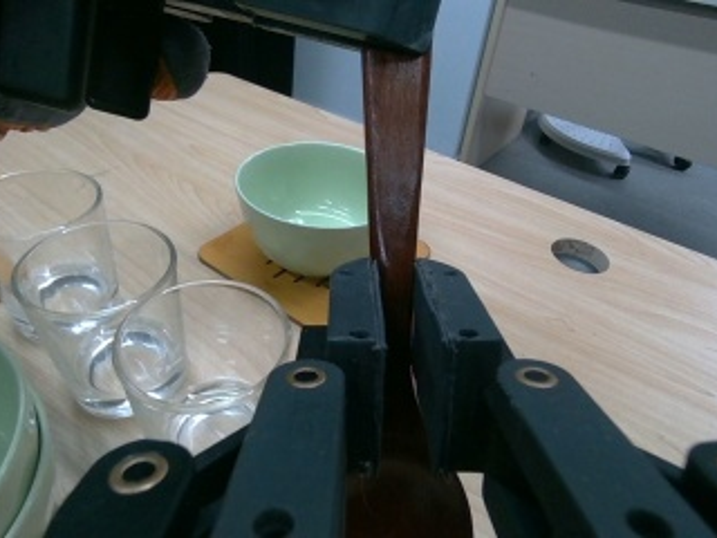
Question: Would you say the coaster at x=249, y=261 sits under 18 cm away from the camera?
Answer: No.

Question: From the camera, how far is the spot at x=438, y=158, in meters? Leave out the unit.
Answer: 0.546

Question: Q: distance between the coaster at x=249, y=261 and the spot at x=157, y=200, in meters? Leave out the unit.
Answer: 0.122

